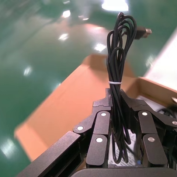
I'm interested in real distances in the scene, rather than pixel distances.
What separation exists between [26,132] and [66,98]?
0.400ft

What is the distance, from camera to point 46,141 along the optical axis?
1.141 feet

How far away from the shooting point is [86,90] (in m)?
0.40

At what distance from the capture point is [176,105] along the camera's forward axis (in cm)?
30.8

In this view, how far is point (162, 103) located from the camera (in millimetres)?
336

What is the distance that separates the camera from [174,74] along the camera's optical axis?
0.38 m

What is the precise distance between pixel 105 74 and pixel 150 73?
4.67 inches

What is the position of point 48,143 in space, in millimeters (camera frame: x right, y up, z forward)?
(-83, -115, 341)

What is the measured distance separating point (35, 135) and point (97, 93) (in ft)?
0.55

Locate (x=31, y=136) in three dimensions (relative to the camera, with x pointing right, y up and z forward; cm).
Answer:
(-12.7, -10.8, 37.6)

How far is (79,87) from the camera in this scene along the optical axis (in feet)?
1.36

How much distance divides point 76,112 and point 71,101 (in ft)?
0.15

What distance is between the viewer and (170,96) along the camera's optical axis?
1.009ft

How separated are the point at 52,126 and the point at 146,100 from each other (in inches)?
8.68

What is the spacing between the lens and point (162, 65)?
40.4cm

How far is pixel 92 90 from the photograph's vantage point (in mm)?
385

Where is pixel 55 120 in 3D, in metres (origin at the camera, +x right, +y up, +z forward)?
(-0.075, -0.075, 0.379)
